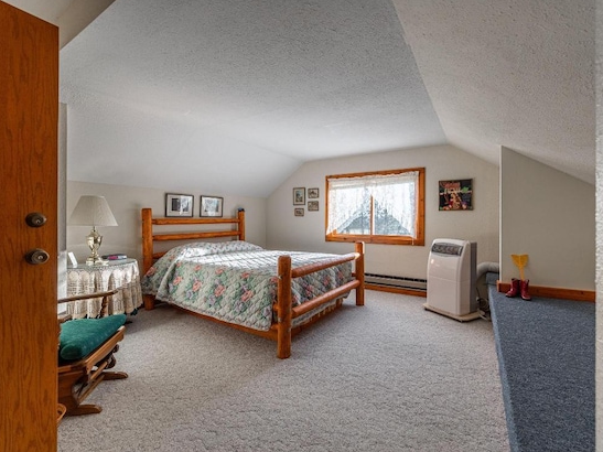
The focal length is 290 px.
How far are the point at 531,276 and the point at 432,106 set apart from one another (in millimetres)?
1751

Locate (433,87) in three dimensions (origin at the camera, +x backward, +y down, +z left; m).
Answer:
(-2.13, -1.03, -0.99)

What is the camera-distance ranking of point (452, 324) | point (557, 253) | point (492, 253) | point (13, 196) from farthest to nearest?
point (492, 253), point (452, 324), point (557, 253), point (13, 196)

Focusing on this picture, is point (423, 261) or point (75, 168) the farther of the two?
point (423, 261)

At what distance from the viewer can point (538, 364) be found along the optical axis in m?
1.36

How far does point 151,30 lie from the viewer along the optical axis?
1.61 metres

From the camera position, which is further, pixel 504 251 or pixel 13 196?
pixel 504 251

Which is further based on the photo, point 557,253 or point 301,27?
point 557,253

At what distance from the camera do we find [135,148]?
3282 millimetres

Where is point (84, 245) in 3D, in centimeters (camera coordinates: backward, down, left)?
(-334, 21, 243)

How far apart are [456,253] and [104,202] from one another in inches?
150

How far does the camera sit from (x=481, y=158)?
12.1ft

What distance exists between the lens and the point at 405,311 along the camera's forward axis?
3489 millimetres

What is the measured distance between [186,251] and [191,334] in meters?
1.10

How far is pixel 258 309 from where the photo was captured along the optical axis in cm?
255

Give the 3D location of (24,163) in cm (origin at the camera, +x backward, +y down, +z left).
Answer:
(-109, -23, 100)

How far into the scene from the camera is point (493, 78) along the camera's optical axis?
1.47 metres

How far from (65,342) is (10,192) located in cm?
108

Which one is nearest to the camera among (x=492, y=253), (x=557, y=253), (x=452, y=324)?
(x=557, y=253)

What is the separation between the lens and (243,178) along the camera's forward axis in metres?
4.77

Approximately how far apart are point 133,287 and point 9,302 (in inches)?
93.0

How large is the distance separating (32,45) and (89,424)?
189 centimetres

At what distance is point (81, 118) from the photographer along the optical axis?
2684 mm
